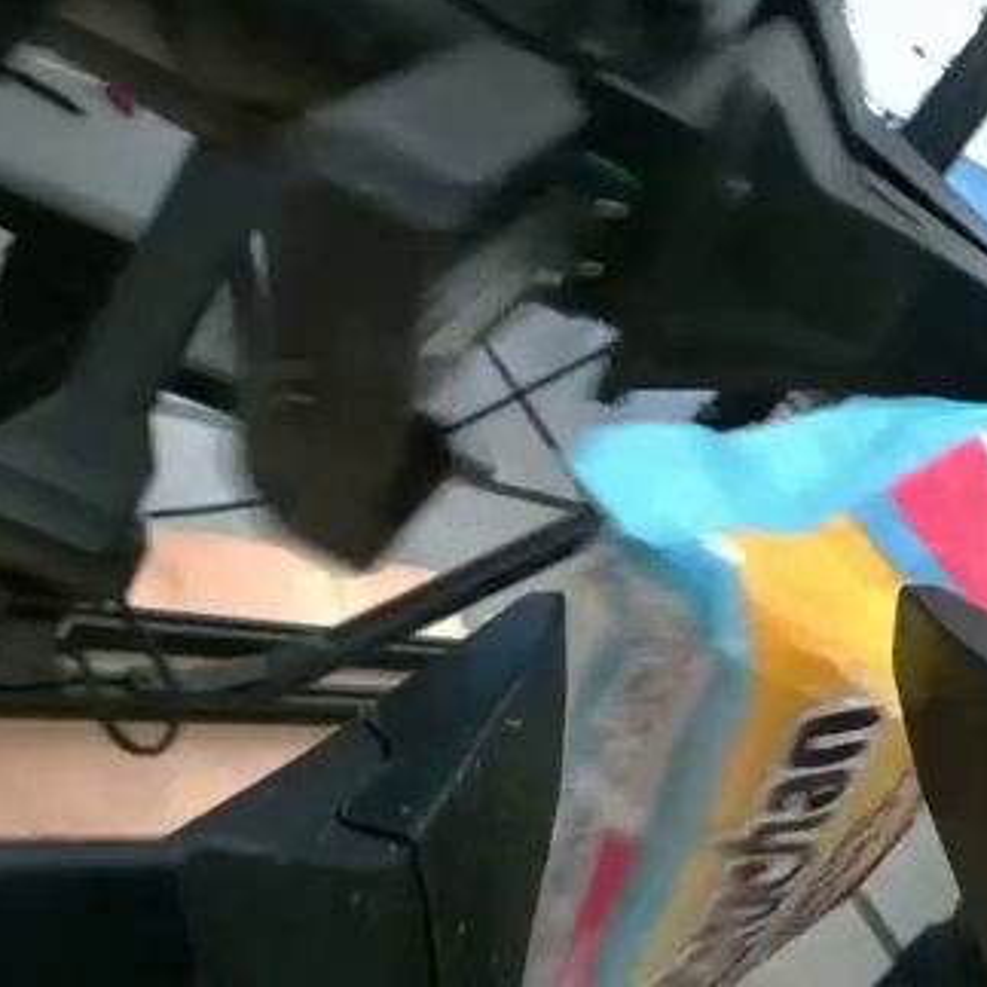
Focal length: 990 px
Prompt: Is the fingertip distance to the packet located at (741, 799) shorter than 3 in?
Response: yes

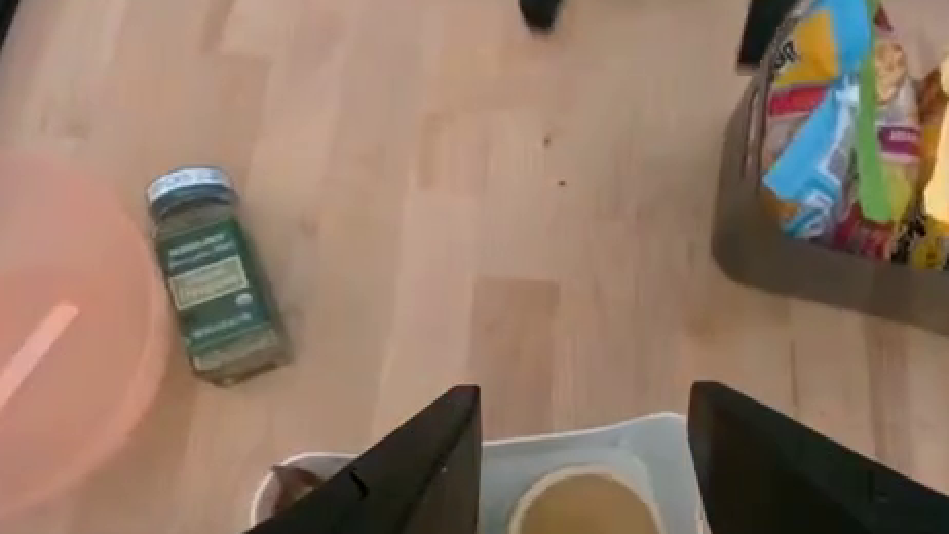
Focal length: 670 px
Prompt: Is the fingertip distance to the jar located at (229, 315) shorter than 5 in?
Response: no

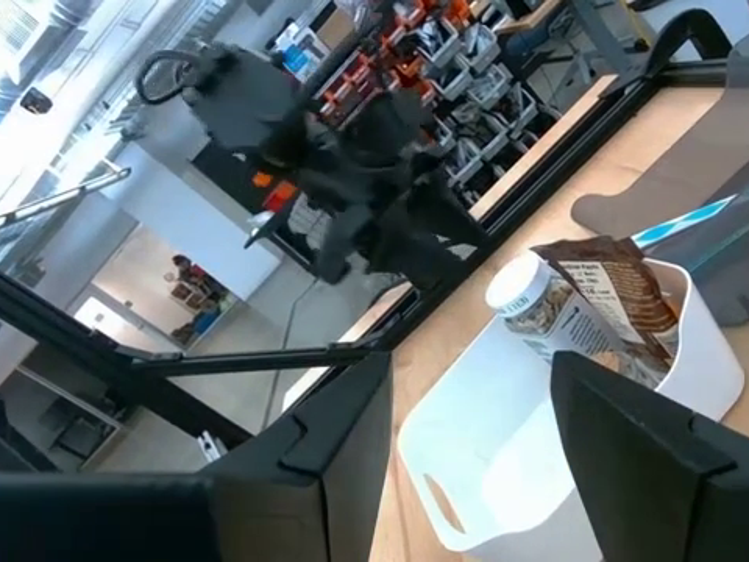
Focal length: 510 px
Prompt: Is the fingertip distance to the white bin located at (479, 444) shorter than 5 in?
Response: no

